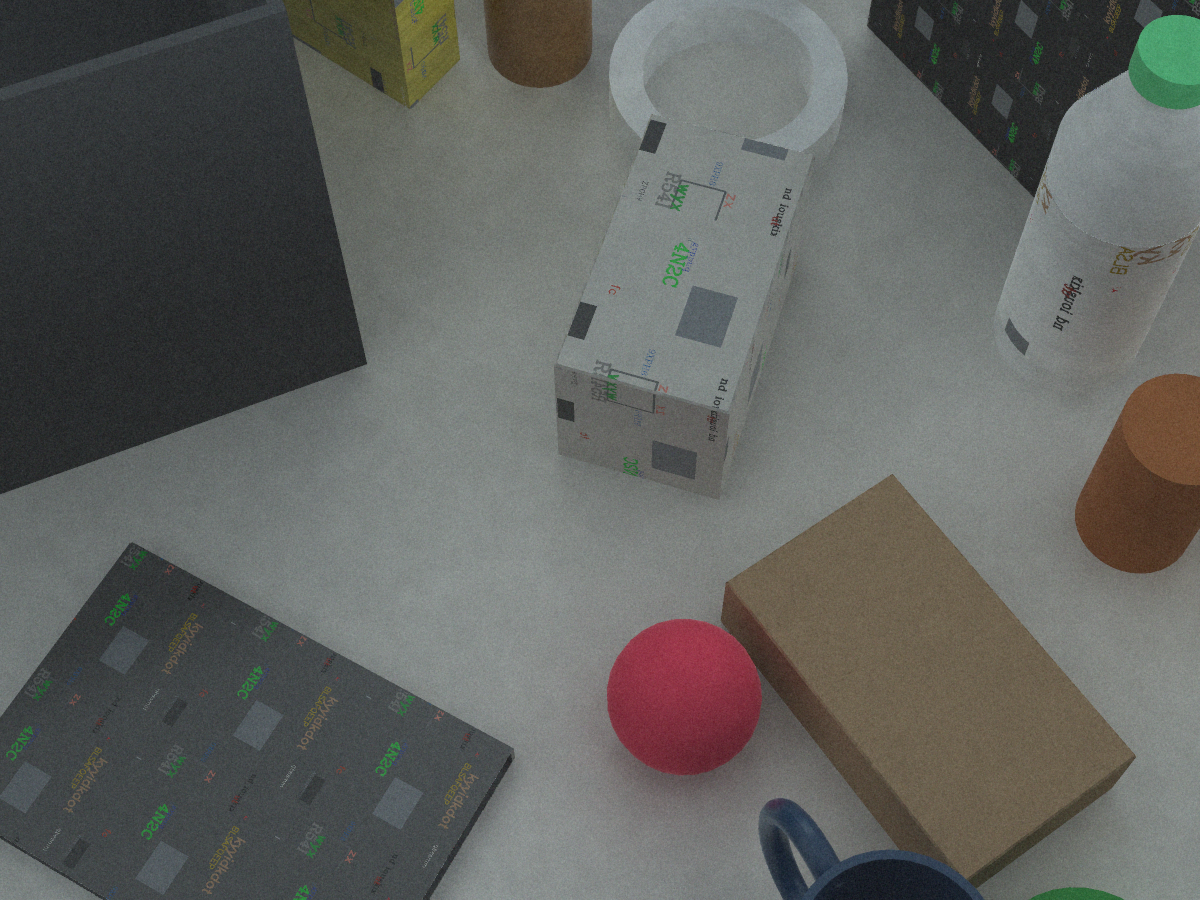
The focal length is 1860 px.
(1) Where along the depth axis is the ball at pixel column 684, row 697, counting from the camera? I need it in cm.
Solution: 65.3
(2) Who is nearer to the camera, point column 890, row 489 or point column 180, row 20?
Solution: point column 890, row 489
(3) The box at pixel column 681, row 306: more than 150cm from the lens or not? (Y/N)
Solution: N
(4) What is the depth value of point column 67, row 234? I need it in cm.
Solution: 63.5
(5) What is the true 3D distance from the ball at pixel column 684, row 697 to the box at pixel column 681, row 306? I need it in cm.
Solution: 15.1
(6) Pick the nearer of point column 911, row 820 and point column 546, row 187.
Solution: point column 911, row 820
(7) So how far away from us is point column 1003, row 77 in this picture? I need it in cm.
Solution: 78.9
